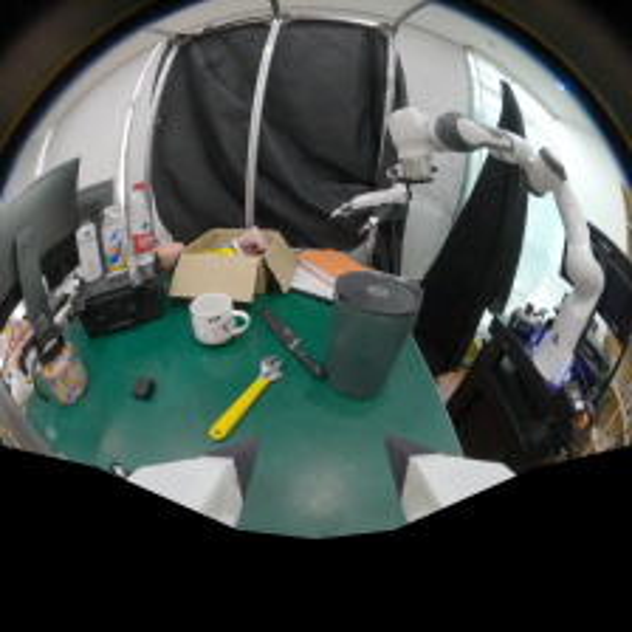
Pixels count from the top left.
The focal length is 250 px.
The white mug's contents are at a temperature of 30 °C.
What distance is the green table mat located at <170, 424> from the camera at? In cm, please. Format: JSON
Answer: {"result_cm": 31.9}
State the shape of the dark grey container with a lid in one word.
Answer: Cylindrical
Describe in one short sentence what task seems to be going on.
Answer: A gripper seems to be getting ready to pick up or sort items on a table.
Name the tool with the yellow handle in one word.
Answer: Wrench
Pick the nearer of the dark grey cylindrical bin located at <373, 334> and the white ceramic mug located at <215, 320>. Format: JSON
Answer: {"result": "dark grey cylindrical bin"}
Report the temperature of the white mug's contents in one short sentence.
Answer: The white mug's contents are at 30 °C.
distance from camera to point <244, 509>? In cm, please. Format: JSON
Answer: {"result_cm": 23.1}
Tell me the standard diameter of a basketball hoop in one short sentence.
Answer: A standard basketball hoop is about 46 cm (18 inches) in diameter.
